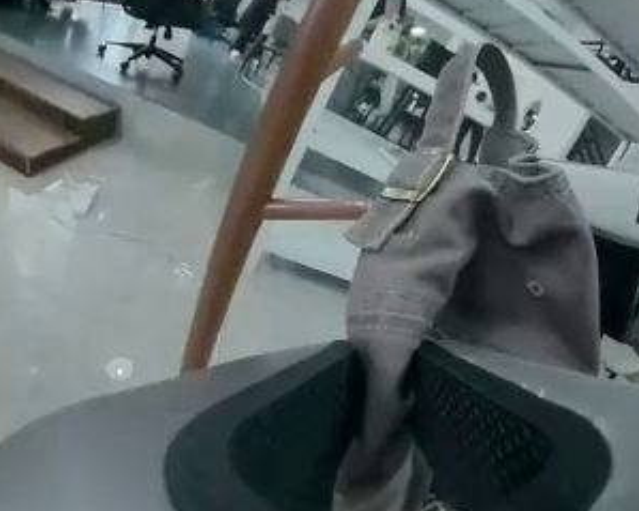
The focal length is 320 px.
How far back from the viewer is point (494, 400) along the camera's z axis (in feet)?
0.228

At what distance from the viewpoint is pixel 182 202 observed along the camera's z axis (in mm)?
1586

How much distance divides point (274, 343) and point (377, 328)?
1175 mm

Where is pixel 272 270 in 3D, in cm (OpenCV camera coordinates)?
(-21.1, 6.9, 149.1)

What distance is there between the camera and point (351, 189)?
1.931m

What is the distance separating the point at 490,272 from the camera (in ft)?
0.385

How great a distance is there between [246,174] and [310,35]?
113 millimetres

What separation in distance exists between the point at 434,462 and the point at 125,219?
1.524 metres

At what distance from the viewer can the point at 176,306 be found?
115.8 cm

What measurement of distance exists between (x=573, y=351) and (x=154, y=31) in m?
2.757

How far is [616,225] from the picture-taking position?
0.340 feet

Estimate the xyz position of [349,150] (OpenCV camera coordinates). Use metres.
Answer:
(0.105, -0.387, 1.152)

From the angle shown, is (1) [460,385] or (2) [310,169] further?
(2) [310,169]

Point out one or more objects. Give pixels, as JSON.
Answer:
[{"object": "low wooden platform", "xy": [3, 105]}]

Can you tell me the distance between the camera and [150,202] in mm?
1482

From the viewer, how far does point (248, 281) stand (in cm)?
138.5

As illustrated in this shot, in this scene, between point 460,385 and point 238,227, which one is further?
point 238,227

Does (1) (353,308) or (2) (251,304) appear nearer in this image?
(1) (353,308)
